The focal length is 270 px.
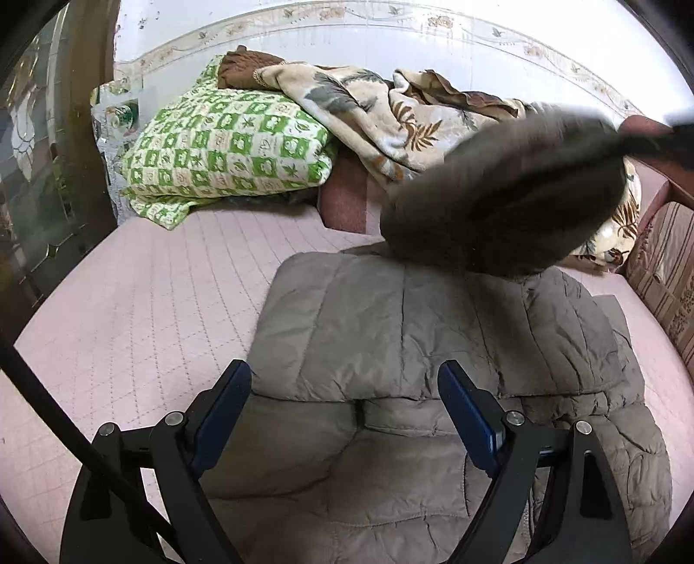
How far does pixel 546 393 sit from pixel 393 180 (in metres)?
0.379

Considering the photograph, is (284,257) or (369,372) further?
(284,257)

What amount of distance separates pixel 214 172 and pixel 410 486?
51.3cm

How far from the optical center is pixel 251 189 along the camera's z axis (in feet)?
1.441

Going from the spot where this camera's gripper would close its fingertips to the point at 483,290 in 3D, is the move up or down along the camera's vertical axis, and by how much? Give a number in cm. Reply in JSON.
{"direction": "up", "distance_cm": 3.4}

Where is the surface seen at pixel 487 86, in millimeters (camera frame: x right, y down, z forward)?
(400, -575, 510)

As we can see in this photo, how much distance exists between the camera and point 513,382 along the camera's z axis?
0.171m

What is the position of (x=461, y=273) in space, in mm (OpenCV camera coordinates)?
(121, -18, 263)

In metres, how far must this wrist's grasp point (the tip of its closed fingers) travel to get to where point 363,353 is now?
0.060

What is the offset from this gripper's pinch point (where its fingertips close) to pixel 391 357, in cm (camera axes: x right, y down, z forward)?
(3.3, 1.3, 5.3)

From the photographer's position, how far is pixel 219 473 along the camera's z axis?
136 mm

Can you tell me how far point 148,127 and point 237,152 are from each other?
1.138 ft

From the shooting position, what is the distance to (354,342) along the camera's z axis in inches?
7.69

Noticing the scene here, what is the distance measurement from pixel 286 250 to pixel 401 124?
30.6 cm

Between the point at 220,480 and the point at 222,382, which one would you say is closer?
the point at 222,382

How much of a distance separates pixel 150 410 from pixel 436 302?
291 millimetres

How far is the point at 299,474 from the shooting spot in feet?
0.478

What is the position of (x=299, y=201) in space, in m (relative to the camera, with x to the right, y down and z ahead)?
(-0.098, -0.188, 0.547)

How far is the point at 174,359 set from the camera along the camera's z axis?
240 millimetres

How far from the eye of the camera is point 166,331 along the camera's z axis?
0.269 m

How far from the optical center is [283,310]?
229mm

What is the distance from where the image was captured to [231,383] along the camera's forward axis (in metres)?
0.091

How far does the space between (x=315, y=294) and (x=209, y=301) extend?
0.549ft

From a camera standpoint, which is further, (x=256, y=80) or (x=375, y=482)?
(x=256, y=80)

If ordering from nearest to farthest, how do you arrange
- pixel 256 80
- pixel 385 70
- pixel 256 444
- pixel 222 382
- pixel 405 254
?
pixel 222 382 → pixel 256 444 → pixel 405 254 → pixel 256 80 → pixel 385 70

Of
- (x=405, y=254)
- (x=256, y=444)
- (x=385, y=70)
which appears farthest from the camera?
(x=385, y=70)

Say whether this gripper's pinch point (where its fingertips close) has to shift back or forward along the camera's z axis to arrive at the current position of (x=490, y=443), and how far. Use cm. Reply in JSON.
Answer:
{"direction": "back", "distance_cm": 7.1}
